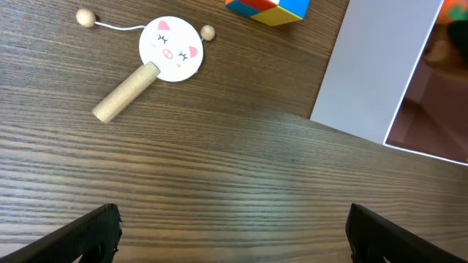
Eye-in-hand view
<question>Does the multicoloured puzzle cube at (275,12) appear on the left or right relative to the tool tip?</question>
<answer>right</answer>
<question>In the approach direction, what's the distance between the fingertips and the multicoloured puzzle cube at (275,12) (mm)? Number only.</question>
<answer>135</answer>
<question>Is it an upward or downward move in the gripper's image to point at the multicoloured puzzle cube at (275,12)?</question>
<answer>up</answer>
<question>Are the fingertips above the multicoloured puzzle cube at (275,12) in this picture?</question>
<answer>no</answer>
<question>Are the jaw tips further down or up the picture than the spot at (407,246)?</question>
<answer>up</answer>
